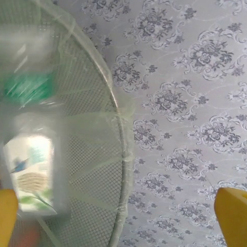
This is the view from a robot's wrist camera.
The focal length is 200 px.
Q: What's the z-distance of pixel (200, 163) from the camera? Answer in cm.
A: 34.5 cm.
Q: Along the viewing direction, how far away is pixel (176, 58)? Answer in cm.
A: 28.8 cm.
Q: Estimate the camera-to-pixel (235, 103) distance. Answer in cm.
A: 27.8 cm.
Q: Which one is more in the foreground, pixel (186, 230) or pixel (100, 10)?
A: Pixel (100, 10).
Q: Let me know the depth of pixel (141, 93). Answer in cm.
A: 33.9 cm.
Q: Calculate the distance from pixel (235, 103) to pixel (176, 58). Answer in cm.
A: 10.1 cm.
